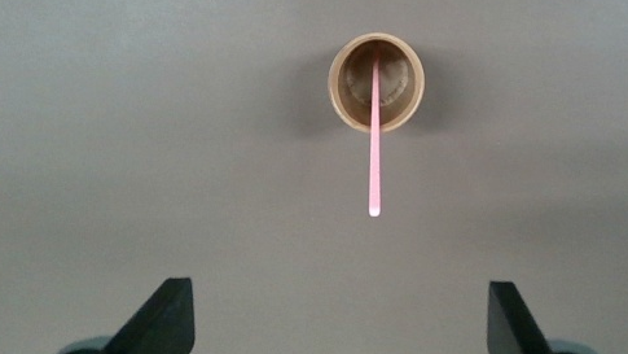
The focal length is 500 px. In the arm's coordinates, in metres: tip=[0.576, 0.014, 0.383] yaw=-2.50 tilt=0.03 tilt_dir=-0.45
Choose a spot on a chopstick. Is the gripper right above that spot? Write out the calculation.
Chopstick: pixel (376, 166)
Where the gripper would land: (370, 133)
Error right in the picture ≈ 0.008 m
Error up in the picture ≈ -0.005 m
Picture right, in the arm's axes = (cos(yaw), sin(yaw)) = (cos(-2.50), sin(-2.50)) = (-0.801, -0.598)
Picture up, in the arm's axes = (-sin(yaw), cos(yaw)) = (0.598, -0.801)
Move = error right × picture right + error up × picture up = 0.008 × (-0.801, -0.598) + (-0.005) × (0.598, -0.801) = (-0.009, -0.001) m
Goal = tip + move = (0.576, 0.014) + (-0.009, -0.001) = (0.567, 0.013) m
Length of the move = √((-0.009)² + (-0.001)²) = 0.009 m
Lined up (within 0.02 m)? 0.009 < 0.02, so yes
